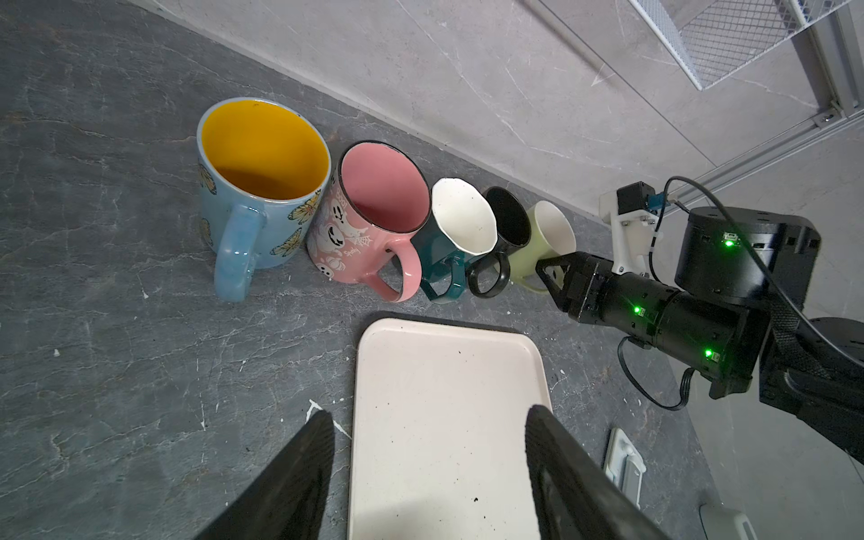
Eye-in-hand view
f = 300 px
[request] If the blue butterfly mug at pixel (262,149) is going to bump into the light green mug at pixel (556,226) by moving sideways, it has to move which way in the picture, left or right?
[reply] right
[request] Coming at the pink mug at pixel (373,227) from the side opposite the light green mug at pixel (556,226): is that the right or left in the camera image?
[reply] left
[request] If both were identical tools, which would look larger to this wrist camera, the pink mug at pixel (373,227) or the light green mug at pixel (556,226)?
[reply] the pink mug
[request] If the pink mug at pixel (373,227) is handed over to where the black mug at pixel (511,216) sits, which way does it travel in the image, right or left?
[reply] right
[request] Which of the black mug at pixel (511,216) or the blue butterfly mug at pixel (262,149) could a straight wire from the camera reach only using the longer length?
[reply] the black mug
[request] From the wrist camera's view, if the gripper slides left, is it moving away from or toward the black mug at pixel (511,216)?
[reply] away from
